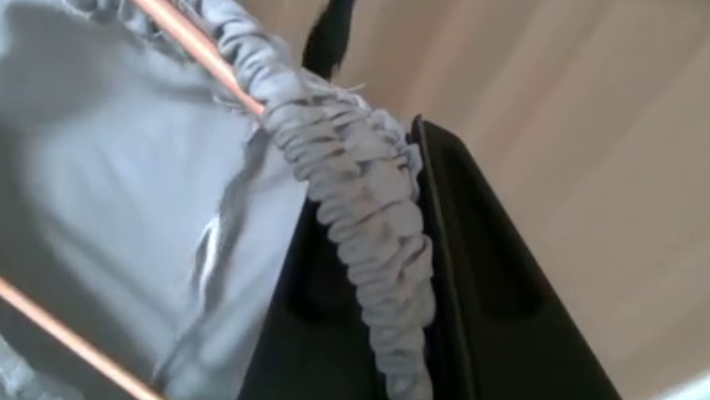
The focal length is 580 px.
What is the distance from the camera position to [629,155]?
0.785 metres

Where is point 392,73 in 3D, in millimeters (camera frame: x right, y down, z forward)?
(46, -157, 712)

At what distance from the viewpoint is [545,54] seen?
667 millimetres

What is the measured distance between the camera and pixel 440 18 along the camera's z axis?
64.0cm

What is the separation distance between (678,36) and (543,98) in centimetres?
16.2

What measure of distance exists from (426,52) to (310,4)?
149mm

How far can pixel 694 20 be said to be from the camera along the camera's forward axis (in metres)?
0.613

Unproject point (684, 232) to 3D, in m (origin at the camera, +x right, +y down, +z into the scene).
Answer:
(0.497, 0.048, 0.878)

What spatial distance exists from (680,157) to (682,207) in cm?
10.4

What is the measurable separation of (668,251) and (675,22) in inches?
17.07

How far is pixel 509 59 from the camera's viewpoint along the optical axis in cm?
67.9

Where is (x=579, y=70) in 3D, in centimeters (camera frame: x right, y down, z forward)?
(26.7, -15.5, 68.3)

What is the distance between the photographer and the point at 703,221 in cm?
85.1

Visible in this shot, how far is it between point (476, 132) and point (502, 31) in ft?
0.555

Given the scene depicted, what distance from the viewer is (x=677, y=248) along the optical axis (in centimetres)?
90.9

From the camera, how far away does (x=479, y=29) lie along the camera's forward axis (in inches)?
25.46

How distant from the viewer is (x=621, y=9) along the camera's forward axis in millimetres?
612
